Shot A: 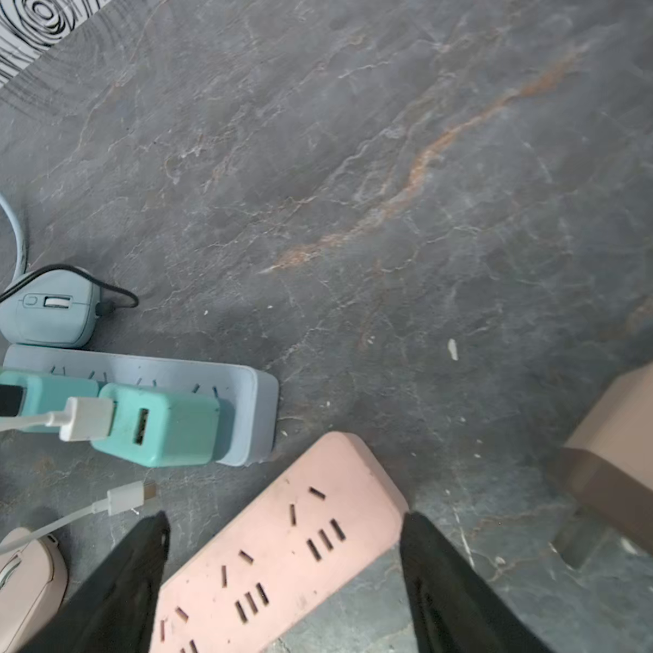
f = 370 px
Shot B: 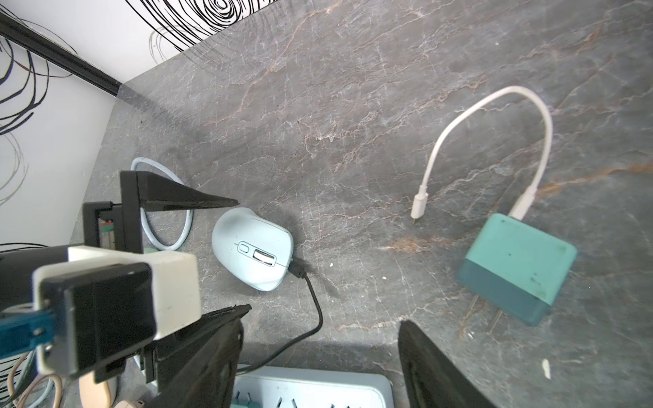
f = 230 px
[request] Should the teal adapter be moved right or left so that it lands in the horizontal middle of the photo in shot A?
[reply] right
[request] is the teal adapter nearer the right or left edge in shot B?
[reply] right
